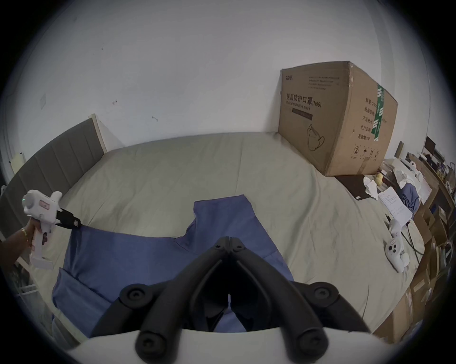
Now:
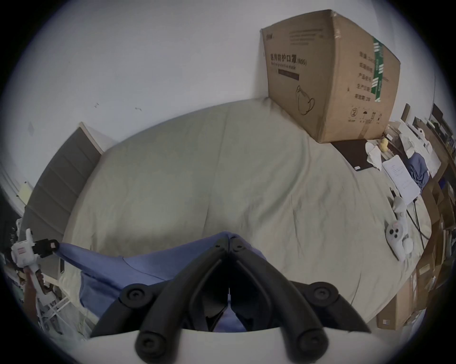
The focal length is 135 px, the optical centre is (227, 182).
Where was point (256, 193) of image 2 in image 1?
[276, 214]
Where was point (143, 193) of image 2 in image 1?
[153, 199]
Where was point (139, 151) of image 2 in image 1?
[149, 159]
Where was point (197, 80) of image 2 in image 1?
[217, 105]
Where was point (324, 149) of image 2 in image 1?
[329, 181]
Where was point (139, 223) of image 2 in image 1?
[146, 230]
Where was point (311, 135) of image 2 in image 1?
[318, 169]
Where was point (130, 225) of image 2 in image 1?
[134, 230]
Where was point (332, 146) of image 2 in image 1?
[336, 179]
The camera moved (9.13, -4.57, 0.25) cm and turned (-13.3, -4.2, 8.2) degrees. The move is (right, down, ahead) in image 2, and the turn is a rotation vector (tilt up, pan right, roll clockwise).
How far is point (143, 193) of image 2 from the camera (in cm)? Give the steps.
Match in image 1: (153, 199)
Lens distortion: too large to triangulate
Depth by eye: about 42.4 cm
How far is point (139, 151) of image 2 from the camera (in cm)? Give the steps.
Match in image 1: (149, 159)
Lens distortion: too large to triangulate
Depth by eye: about 63.2 cm
